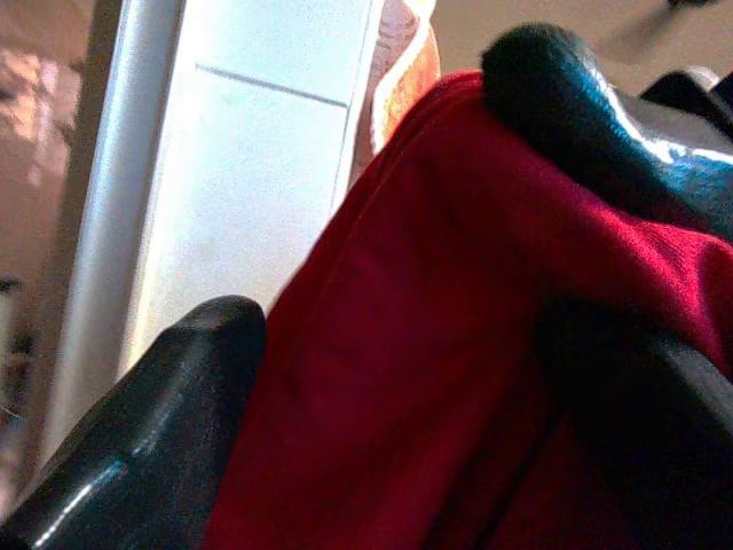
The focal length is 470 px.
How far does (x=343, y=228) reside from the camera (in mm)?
101

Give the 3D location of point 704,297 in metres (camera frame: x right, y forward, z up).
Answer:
(0.048, 0.066, -0.003)

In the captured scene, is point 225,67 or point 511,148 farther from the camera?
point 225,67

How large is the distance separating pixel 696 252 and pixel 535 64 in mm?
36

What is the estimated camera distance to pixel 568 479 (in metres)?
0.08

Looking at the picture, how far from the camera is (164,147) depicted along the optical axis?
327mm

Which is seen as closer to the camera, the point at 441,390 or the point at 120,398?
the point at 120,398

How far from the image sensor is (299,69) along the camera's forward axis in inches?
14.10

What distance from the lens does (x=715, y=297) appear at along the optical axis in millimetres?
65

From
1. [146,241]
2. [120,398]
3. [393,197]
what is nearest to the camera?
[120,398]

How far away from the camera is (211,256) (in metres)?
0.34

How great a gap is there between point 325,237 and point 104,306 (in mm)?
291

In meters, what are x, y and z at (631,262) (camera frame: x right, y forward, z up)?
(0.036, 0.064, 0.002)

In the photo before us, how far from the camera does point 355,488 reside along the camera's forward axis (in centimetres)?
9.1

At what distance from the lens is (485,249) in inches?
3.14

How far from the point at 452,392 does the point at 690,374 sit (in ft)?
0.13

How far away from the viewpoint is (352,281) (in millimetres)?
90

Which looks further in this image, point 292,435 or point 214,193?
point 214,193

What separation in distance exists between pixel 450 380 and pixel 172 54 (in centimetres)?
33.8

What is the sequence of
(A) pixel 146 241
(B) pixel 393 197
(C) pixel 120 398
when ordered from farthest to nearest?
1. (A) pixel 146 241
2. (B) pixel 393 197
3. (C) pixel 120 398

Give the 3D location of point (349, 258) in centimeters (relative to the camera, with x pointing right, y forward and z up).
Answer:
(-0.4, 9.0, 0.3)

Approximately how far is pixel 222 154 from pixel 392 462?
0.30 meters

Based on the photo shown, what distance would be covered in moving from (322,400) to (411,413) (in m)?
0.02
